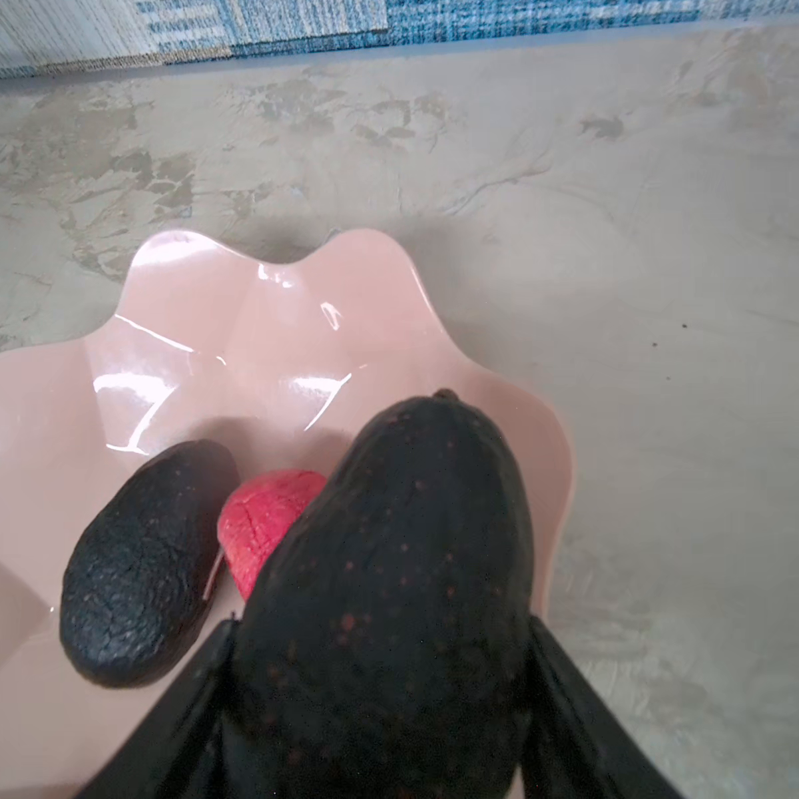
For my depth test, please say which of the red fruit and the bowl is the farther object.
=> the bowl
What does the avocado seen at (141,564) measure across, in cm?
=> 5.0 centimetres
I'd like the distance from the camera to the avocado seen at (141,564). Give it in cm.
=> 16.3 centimetres
how far is it the red fruit seen at (270,501) to the avocado seen at (141,564)
Give it in cm.
=> 5.2 centimetres
